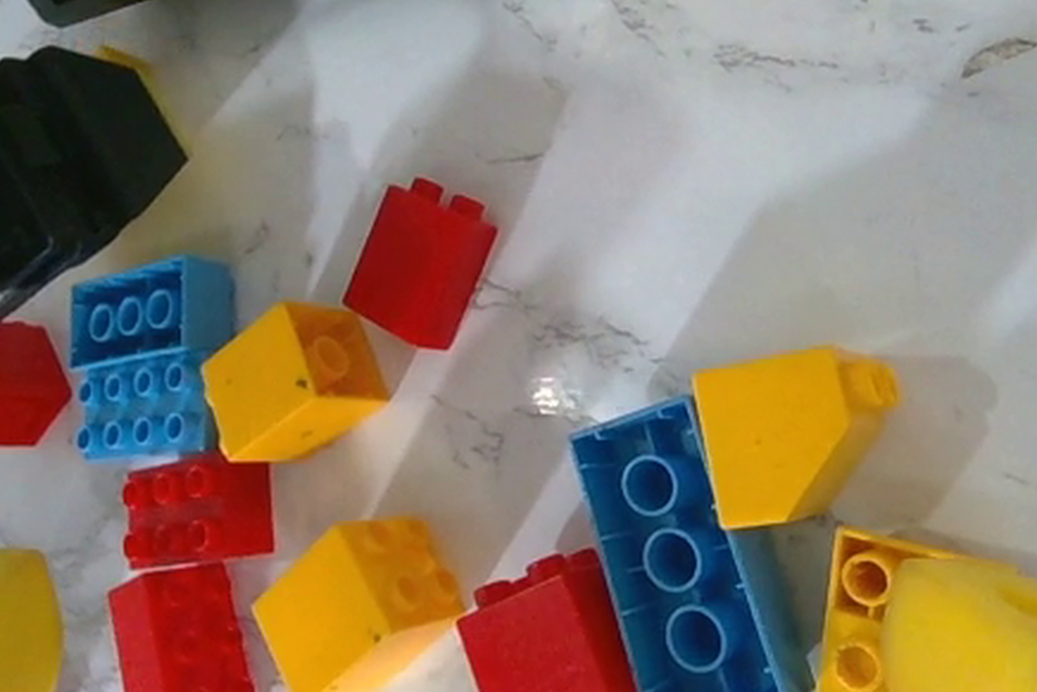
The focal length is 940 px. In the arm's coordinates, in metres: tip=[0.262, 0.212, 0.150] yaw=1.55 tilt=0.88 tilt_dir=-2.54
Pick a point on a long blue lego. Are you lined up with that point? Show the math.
Long blue lego: pixel (681, 557)
Spot straight below the gripper: (837, 541)
Gap right in the picture ≈ -0.030 m
Gap up in the picture ≈ -0.004 m
Picture right, in the arm's axes = (cos(yaw), sin(yaw)) = (cos(1.55), sin(1.55)) = (0.021, 1.000)
Picture up, in the arm's axes = (-sin(yaw), cos(yaw)) = (-1.000, 0.021)
Move = gap right × picture right + gap up × picture up = -0.030 × (0.021, 1.000) + (-0.004) × (-1.000, 0.021) = (0.003, -0.030) m
Target = tip + move = (0.262, 0.212) + (0.003, -0.030) = (0.265, 0.182) m
Length of the move = √(0.003² + (-0.030)²) = 0.030 m
Lined up (within 0.02 m)? 0.030 ≥ 0.02, so no
